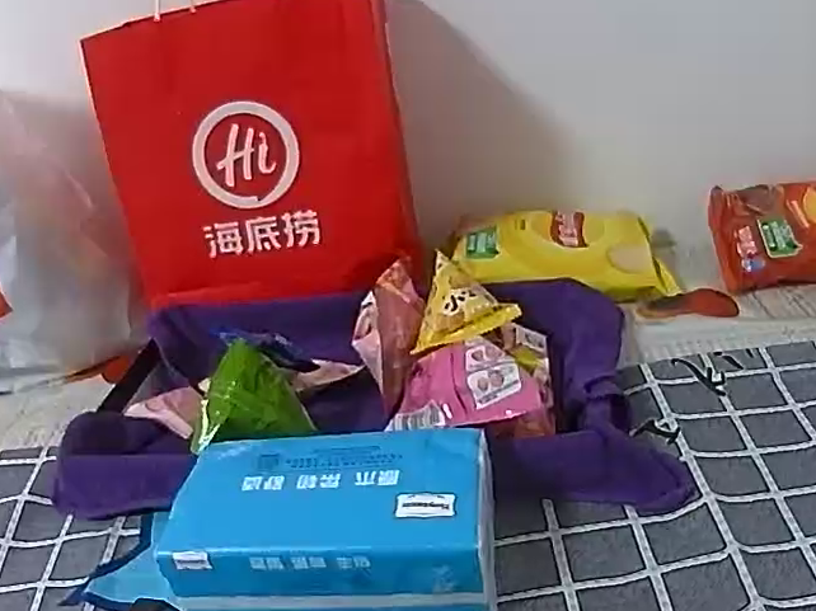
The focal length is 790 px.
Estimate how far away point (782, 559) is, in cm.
36.7
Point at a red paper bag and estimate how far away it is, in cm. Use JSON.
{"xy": [254, 149], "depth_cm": 53.8}
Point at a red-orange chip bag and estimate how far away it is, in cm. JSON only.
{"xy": [814, 231], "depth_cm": 62.4}
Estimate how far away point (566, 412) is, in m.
0.45
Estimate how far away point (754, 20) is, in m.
0.61
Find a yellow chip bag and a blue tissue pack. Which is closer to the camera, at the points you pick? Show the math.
Yellow chip bag: at (572, 250), depth ≈ 61.7 cm
Blue tissue pack: at (337, 530), depth ≈ 33.4 cm
Comparison: 33.4 < 61.7
Closer to the camera: blue tissue pack
